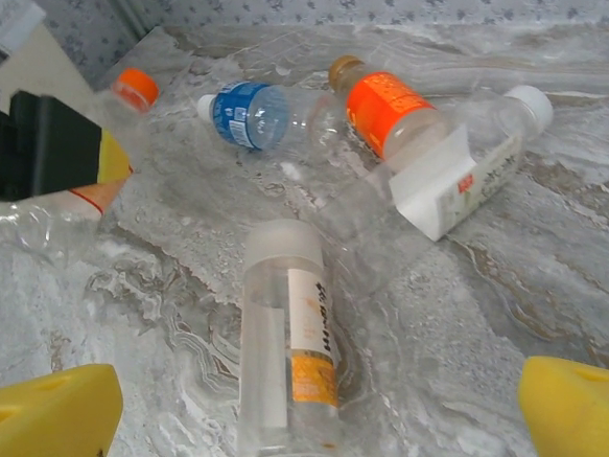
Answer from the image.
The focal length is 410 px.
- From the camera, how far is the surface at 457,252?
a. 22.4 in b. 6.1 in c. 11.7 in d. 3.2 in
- c
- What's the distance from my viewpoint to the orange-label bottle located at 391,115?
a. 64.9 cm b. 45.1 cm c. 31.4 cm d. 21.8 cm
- c
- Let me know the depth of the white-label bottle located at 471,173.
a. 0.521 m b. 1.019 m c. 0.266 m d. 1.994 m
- c
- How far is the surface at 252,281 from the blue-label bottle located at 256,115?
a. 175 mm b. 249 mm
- a
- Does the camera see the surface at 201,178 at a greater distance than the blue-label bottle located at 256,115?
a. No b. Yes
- b
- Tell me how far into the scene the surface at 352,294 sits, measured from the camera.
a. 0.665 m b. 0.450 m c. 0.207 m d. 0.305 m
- d
